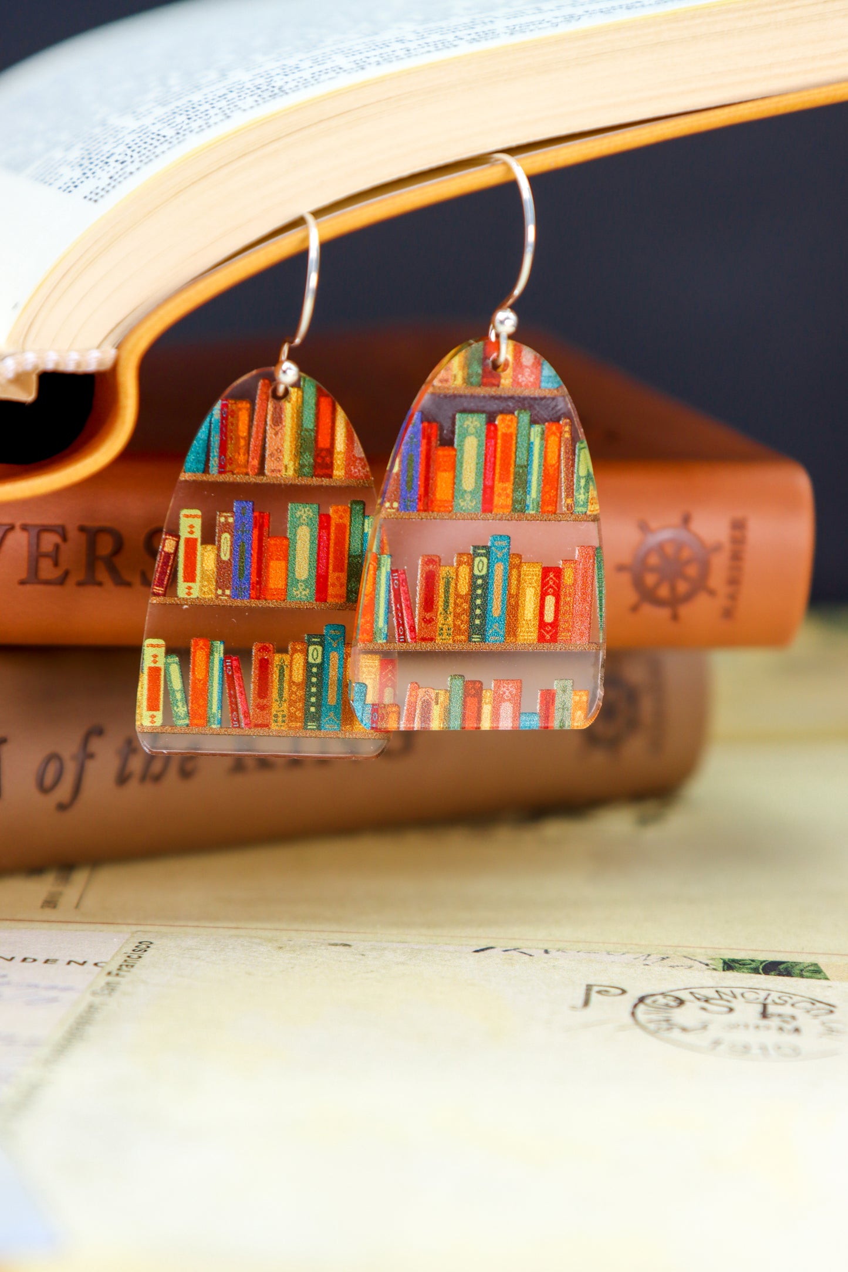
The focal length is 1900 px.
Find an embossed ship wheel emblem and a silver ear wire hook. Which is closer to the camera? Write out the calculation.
Embossed ship wheel emblem: at (670, 566), depth ≈ 20.5 cm
Silver ear wire hook: at (505, 309), depth ≈ 17.7 cm
Comparison: 17.7 < 20.5
Closer: silver ear wire hook
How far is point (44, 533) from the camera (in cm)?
19.1
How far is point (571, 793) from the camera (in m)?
0.229
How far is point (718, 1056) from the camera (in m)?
0.162
